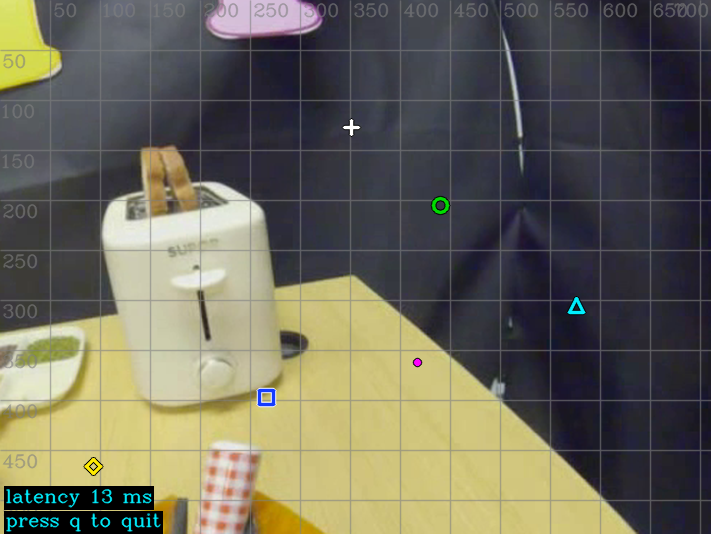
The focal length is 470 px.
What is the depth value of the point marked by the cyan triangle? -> About 0.685 m.
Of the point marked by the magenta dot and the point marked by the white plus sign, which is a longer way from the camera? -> The point marked by the white plus sign.
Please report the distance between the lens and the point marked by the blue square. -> About 0.355 m.
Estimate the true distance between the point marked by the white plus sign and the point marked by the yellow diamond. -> About 0.579 m.
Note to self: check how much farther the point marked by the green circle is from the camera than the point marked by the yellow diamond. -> About 0.467 m.
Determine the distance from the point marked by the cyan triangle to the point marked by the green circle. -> About 0.282 m.
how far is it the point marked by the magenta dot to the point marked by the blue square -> About 0.144 m.
